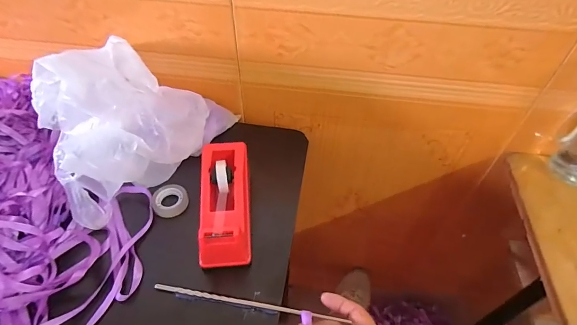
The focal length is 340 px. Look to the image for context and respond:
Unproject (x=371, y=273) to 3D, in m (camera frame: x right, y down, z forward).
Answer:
(0.241, 0.323, 0.970)

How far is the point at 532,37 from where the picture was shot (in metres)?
0.434

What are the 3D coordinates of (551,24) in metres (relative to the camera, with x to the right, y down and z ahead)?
(0.332, -0.174, 0.421)

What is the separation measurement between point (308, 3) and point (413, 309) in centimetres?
89.3

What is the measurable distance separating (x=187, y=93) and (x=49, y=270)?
286mm

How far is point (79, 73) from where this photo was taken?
1.109 ft

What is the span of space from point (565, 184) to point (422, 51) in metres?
0.327

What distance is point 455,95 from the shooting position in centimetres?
51.6

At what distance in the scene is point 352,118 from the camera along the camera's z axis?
575mm

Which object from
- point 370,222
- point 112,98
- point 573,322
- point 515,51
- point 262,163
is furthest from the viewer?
point 370,222

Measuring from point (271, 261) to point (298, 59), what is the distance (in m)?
0.296

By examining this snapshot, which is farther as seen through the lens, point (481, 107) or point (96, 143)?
point (481, 107)

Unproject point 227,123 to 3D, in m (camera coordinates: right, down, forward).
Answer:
(-0.103, -0.066, 0.568)

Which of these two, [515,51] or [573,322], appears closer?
[573,322]

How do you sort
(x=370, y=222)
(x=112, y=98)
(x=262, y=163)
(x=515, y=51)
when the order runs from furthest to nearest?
(x=370, y=222), (x=262, y=163), (x=515, y=51), (x=112, y=98)

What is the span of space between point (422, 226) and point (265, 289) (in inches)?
23.65

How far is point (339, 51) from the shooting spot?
488 mm

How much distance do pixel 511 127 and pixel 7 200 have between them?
72.9 cm

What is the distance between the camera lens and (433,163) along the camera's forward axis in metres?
0.635

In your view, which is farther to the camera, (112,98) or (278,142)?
(278,142)

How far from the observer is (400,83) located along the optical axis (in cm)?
51.4

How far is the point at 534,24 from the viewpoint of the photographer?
0.423 m

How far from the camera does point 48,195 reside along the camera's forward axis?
453 mm
